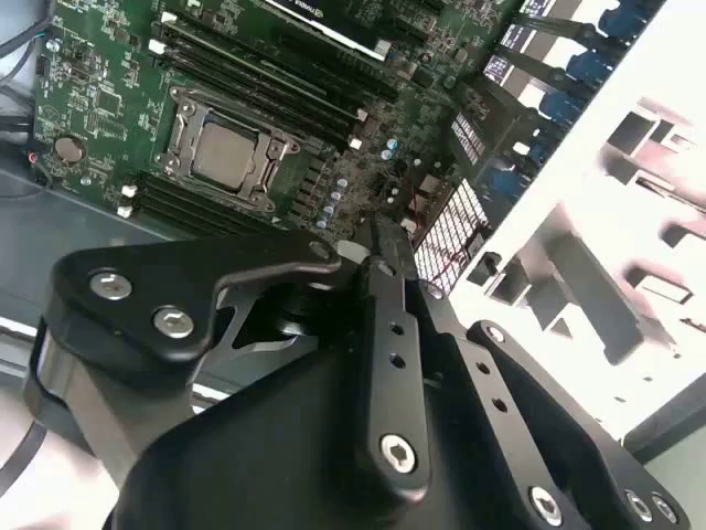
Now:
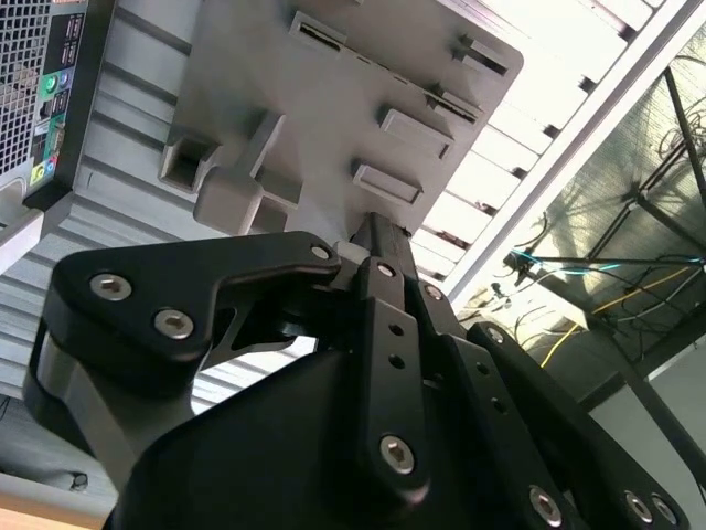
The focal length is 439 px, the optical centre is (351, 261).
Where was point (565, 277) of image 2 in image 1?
hidden
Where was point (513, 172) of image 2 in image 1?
out of view
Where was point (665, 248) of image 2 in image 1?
out of view
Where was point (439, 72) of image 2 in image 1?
out of view
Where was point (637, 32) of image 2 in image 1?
out of view
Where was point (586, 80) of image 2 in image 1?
out of view
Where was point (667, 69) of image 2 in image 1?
out of view
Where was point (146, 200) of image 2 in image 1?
hidden
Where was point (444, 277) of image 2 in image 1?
[680, 356]
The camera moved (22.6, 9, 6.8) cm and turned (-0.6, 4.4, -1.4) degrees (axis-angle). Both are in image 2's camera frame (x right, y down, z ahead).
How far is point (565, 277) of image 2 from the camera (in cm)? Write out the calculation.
In image 1: hidden, so can't triangulate
Depth: about 138.3 cm
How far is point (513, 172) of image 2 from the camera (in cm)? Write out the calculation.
In image 1: out of view, so can't triangulate
Depth: about 36.7 cm
